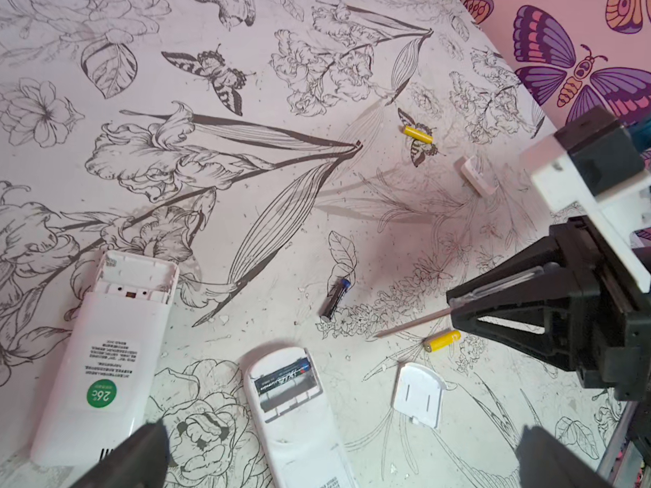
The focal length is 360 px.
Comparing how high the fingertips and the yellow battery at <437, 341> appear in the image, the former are lower.
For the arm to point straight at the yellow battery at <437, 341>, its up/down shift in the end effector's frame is 154 mm down.
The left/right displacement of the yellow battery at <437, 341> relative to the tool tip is 99 mm right.
